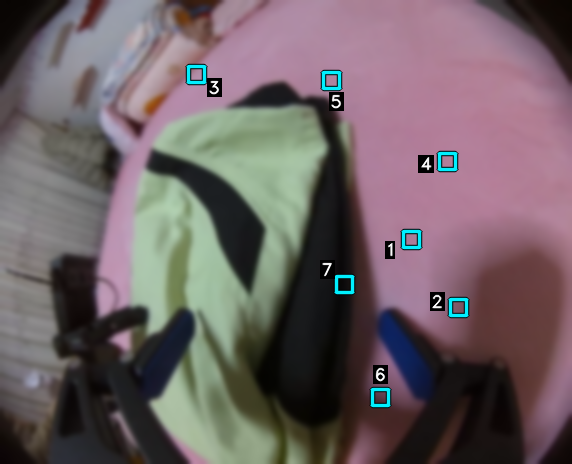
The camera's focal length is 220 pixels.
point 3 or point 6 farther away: point 3
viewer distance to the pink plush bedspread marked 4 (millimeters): 87
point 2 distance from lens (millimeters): 72
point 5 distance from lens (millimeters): 156
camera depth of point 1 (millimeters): 94
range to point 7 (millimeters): 103
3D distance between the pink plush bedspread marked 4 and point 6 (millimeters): 128
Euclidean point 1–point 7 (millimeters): 40
